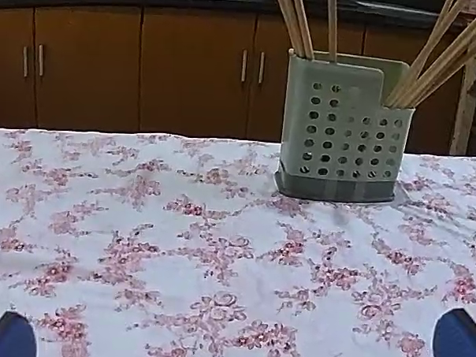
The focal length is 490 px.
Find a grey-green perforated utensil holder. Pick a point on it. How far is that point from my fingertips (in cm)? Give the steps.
Where the fingertips would meet: pixel (235, 309), depth ~ 13.1 cm
Grey-green perforated utensil holder: pixel (340, 140), depth ~ 46.8 cm
Forward = object depth - fingertip depth = 46.8 - 13.1 = 33.7 cm
Right of the fingertips ~ 10.3 cm
Down from the fingertips ~ -7.7 cm
Distance = sqrt(forward**2 + right**2 + down**2) = sqrt(33.7**2 + 10.3**2 + (-7.7)**2) = 36.1 cm
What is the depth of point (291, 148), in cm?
47.9
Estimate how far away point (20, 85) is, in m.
1.555
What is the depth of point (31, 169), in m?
0.500
